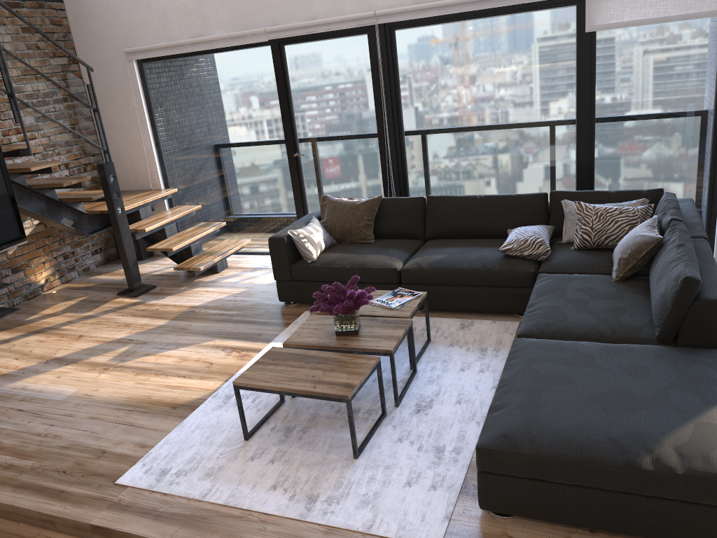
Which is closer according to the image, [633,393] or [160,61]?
[633,393]

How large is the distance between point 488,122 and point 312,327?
2.58 m

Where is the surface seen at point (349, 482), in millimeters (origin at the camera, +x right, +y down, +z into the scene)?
(-43, 929, 2833)

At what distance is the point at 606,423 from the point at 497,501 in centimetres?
52

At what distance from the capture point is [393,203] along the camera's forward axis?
16.9ft

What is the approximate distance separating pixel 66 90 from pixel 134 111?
130 cm

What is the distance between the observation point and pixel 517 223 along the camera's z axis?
475 centimetres

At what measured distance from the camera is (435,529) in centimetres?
250

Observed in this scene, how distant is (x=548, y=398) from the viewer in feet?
8.59

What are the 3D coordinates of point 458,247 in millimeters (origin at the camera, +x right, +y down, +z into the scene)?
(755, -234, 4696)

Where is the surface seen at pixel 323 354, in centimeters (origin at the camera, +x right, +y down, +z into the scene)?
(-19, 41, 330)

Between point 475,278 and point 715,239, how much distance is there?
79.6 inches

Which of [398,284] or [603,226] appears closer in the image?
[603,226]

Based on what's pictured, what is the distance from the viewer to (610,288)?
3644 mm

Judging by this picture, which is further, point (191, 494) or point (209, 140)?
point (209, 140)

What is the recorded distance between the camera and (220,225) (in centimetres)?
634

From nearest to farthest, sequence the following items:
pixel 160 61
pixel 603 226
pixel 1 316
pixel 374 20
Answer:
pixel 603 226 → pixel 1 316 → pixel 374 20 → pixel 160 61

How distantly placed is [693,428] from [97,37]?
624 centimetres

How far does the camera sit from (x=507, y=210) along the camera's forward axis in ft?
15.7

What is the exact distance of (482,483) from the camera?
2.47 m

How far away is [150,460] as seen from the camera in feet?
10.4

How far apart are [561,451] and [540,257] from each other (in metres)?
2.18

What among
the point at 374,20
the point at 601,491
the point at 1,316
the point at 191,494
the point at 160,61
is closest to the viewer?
the point at 601,491
